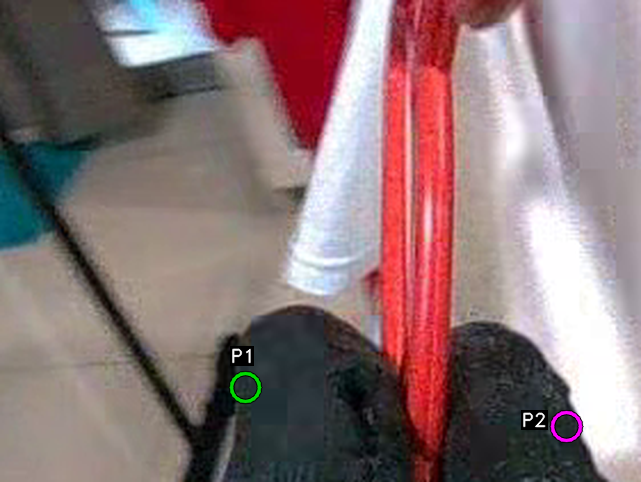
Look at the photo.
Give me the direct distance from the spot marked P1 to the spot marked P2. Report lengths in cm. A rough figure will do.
3 cm
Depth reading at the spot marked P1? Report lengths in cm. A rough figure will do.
8 cm
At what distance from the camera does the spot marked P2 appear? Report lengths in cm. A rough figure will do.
7 cm
